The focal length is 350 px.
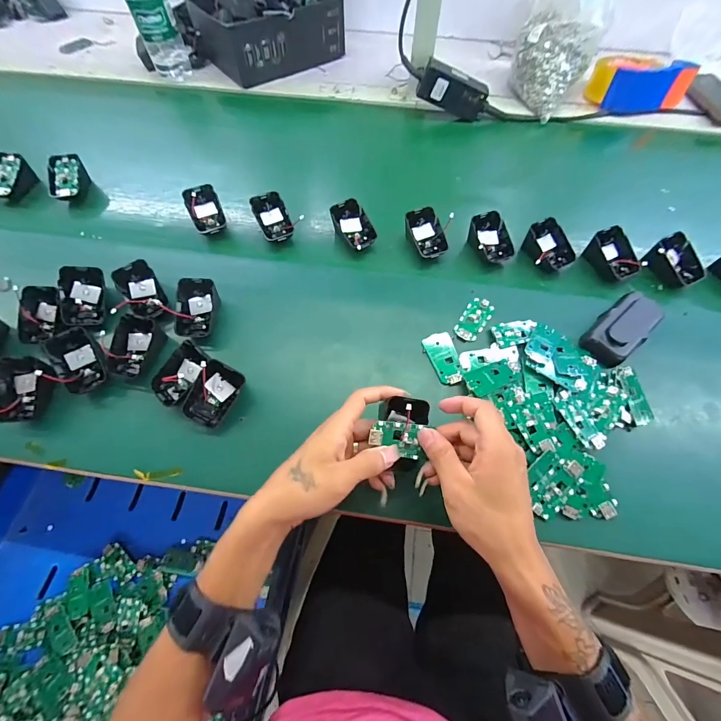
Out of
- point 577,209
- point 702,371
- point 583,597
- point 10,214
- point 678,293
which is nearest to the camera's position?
point 702,371

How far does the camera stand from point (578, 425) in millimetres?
365

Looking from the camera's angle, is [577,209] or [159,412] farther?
[577,209]

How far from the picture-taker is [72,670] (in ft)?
1.479

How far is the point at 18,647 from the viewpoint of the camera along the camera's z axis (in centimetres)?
47.2

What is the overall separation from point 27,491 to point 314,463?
0.567 metres

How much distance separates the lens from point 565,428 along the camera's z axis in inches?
14.36

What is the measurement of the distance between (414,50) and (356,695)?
92.1cm

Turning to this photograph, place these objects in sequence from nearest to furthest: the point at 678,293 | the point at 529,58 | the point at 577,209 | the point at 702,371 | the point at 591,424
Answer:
the point at 591,424, the point at 702,371, the point at 678,293, the point at 529,58, the point at 577,209

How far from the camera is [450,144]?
0.686 m

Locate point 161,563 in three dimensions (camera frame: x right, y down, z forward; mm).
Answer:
(-298, 304, 521)

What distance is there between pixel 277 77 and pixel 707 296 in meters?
0.815

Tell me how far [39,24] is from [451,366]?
122.9 centimetres

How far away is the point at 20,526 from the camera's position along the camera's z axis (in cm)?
54.0

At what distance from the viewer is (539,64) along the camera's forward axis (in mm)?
599

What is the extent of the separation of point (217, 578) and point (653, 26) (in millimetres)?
1229

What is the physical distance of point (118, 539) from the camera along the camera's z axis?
54.0 centimetres

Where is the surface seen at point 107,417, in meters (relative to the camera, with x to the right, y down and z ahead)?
(-0.283, 0.064, 0.388)

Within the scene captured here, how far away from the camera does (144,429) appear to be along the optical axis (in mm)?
382

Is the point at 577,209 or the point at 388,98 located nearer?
the point at 388,98

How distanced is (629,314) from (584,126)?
46.8 cm

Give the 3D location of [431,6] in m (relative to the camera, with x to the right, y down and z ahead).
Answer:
(0.110, -0.551, 0.540)

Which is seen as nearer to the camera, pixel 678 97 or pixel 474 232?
pixel 474 232
